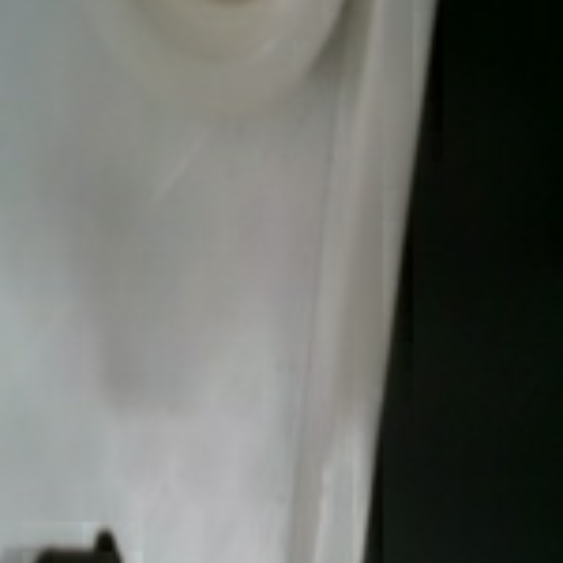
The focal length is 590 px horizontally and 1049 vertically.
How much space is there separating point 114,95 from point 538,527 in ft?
0.315

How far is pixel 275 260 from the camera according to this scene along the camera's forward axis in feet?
0.356

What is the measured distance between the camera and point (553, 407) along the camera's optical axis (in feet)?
0.378

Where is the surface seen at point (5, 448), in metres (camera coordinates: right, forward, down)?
(-0.051, 0.116, 0.018)

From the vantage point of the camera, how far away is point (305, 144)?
0.104 metres

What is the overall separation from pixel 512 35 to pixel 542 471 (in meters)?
0.051

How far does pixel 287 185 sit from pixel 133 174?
0.087ft

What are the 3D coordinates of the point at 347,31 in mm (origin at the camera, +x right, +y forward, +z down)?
(11, 99, -24)

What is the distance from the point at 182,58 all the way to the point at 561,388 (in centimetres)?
8.1

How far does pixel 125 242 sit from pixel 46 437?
2.7 cm

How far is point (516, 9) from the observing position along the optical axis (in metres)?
0.099

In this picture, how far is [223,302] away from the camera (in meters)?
0.110

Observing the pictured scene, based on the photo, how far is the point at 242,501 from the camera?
0.119 meters

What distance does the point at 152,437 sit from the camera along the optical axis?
116 mm

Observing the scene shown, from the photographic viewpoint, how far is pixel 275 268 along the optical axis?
0.357ft

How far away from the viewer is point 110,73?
10.2cm

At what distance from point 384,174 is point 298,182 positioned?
0.050ft

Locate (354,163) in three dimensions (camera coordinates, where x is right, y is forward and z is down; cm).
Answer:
(1.3, 10.4, -1.2)
